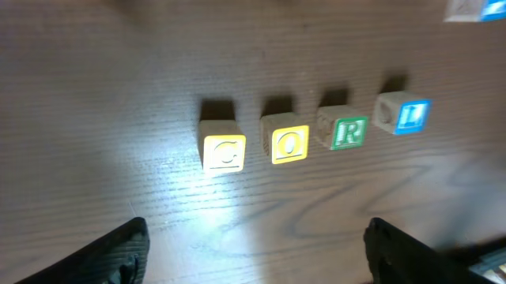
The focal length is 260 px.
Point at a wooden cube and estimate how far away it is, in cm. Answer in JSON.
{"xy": [283, 129], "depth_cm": 19.1}
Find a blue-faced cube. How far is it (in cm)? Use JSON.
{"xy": [401, 109], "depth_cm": 21.9}
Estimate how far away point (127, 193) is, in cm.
20.7
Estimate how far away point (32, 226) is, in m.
0.20
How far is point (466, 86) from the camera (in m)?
0.27
